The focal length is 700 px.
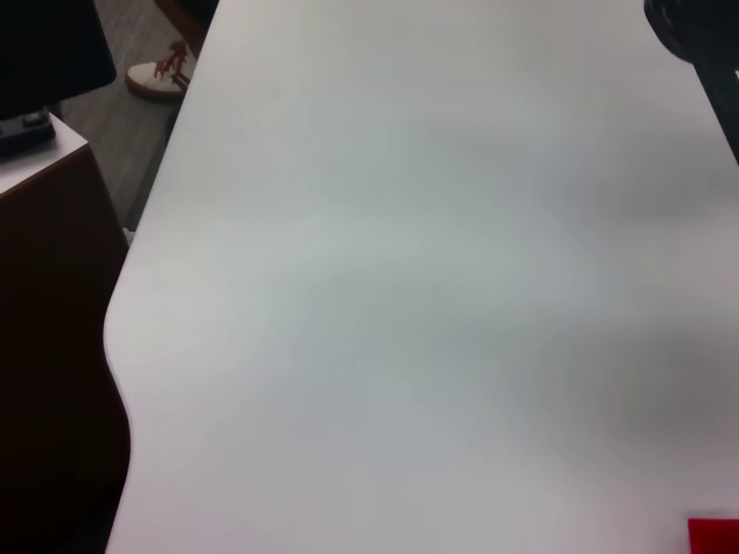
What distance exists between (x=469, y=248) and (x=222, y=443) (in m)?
0.116

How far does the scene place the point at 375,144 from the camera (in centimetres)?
30.6

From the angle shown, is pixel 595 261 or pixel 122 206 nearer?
pixel 595 261

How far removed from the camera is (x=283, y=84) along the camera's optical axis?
332 millimetres

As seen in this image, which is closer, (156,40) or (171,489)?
(171,489)

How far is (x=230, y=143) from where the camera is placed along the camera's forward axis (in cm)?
30.6

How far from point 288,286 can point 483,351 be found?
75 millimetres

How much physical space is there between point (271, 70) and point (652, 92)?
0.587 ft

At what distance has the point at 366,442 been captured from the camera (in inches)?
8.60

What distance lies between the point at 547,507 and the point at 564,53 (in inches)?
9.06

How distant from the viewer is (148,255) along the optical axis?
267mm

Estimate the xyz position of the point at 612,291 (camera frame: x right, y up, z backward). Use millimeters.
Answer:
(85, -4, -255)

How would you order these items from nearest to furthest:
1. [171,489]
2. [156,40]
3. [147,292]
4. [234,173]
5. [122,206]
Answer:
[171,489], [147,292], [234,173], [122,206], [156,40]

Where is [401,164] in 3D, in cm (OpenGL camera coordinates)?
(1.0, 5.0, -29.8)

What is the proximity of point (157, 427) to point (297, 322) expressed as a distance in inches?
2.26

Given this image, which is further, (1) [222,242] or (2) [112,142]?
(2) [112,142]

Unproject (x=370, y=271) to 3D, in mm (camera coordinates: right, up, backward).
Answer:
(-3, 3, -261)

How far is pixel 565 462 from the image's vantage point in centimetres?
21.4

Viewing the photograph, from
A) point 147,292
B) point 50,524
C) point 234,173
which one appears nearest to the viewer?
point 147,292

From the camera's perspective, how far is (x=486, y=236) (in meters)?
0.272

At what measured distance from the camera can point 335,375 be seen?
0.234m

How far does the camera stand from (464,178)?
0.958ft

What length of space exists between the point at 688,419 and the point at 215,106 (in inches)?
9.22
